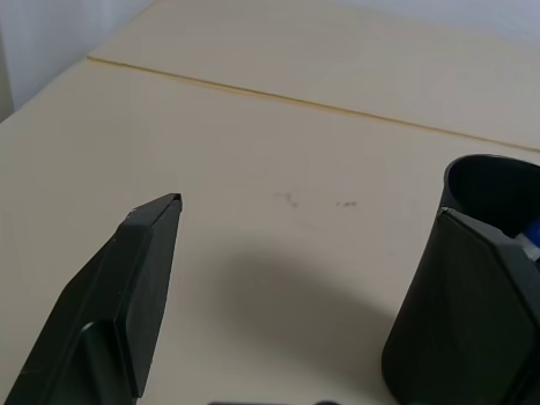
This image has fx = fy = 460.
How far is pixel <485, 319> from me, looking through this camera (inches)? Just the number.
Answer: 3.8
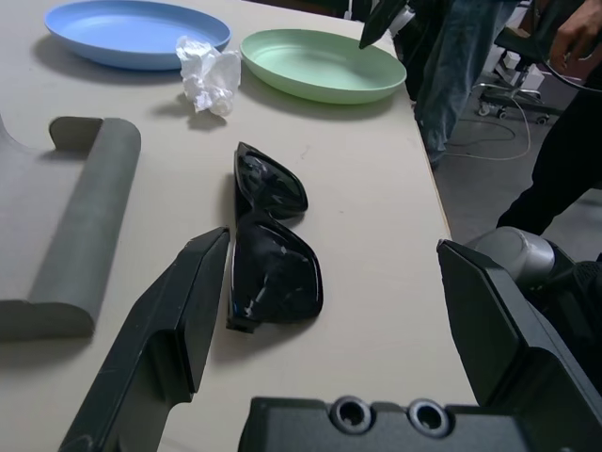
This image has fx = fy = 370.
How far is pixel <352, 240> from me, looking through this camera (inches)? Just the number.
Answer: 10.0
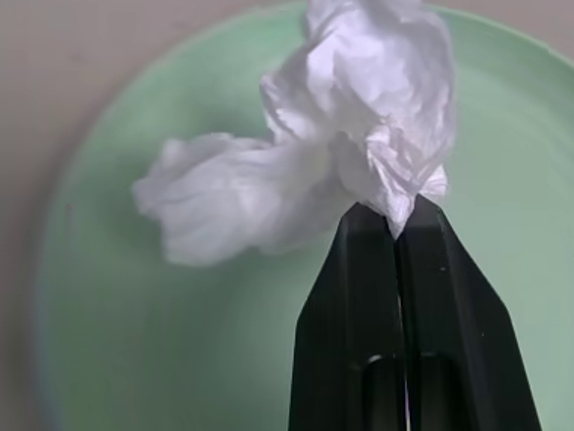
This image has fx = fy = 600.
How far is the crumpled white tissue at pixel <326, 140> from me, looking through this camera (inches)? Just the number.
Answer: 4.8
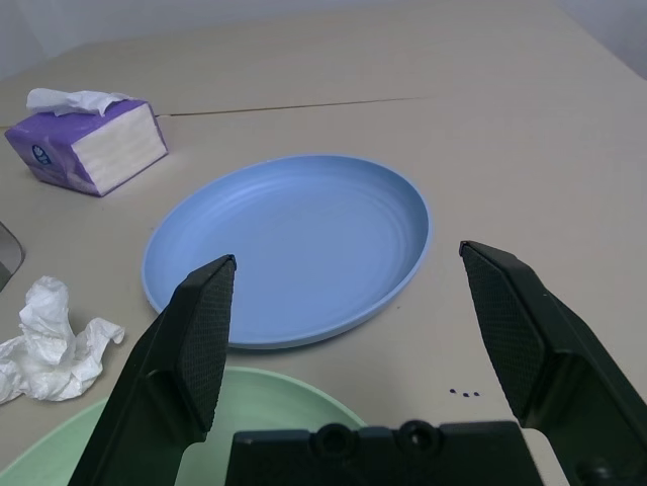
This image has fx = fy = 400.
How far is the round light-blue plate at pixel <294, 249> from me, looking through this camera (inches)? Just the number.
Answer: 11.4
